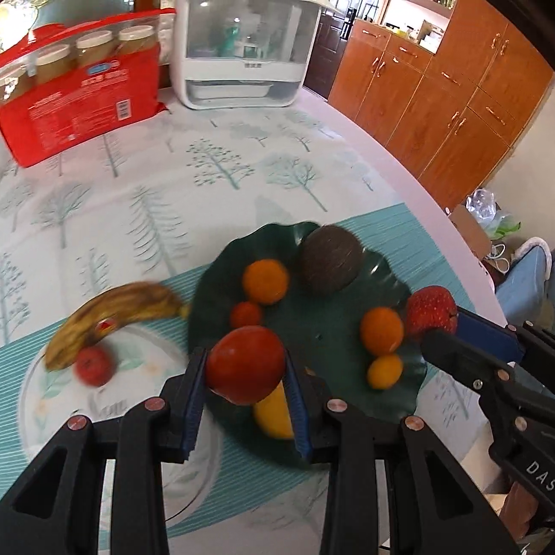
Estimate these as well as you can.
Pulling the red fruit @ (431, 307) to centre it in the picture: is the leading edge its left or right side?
left

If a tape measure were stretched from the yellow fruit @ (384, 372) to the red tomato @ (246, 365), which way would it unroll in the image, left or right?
left

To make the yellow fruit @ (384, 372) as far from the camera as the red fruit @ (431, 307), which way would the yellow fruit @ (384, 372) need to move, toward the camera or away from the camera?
toward the camera

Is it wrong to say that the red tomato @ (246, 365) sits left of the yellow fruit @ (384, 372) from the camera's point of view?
no

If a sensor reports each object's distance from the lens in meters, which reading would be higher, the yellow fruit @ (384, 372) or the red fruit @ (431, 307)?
the yellow fruit

